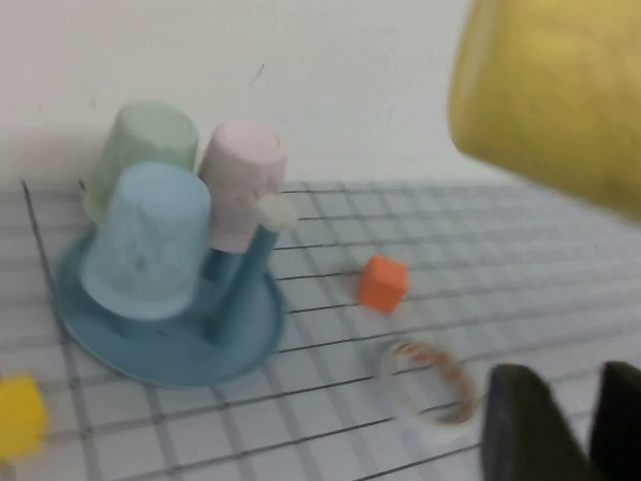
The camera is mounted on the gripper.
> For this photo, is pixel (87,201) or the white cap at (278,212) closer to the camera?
the white cap at (278,212)
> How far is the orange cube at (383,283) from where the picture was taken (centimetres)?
60.2 cm
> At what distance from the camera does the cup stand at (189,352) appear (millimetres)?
522 mm
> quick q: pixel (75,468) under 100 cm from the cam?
yes
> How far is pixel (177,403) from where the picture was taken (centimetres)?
48.9 cm
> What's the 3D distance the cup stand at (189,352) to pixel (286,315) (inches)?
3.6 in
